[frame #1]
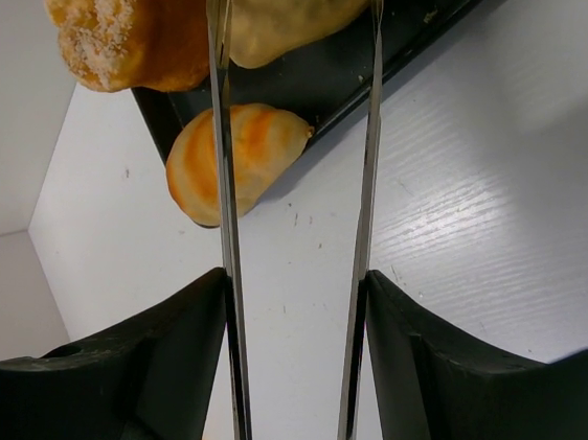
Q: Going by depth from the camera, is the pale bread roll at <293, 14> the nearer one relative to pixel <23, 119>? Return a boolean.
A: true
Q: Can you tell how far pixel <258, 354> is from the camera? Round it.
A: 37 centimeters
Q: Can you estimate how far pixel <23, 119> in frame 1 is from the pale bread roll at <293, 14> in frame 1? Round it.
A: 50 centimeters
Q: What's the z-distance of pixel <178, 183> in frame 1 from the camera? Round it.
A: 27 centimeters
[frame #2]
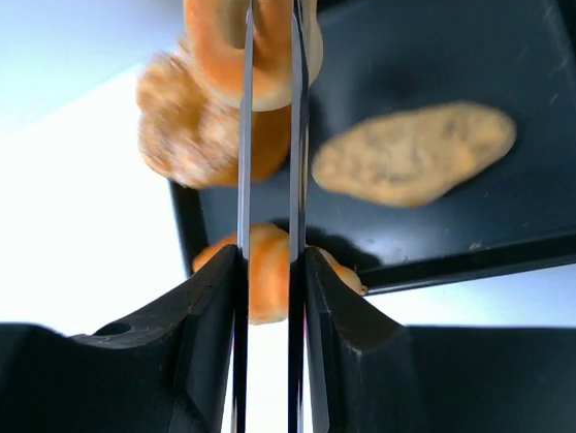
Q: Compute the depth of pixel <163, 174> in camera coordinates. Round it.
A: 32 centimeters
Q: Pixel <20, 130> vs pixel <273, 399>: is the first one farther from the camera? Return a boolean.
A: true
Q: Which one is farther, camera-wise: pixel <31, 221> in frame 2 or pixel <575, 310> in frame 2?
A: pixel <31, 221> in frame 2
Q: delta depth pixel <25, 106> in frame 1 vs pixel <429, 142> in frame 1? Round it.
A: 32 centimeters
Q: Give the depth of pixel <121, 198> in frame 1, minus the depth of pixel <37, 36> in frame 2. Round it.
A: 16 centimeters
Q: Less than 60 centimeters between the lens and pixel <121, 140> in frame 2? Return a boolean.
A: true
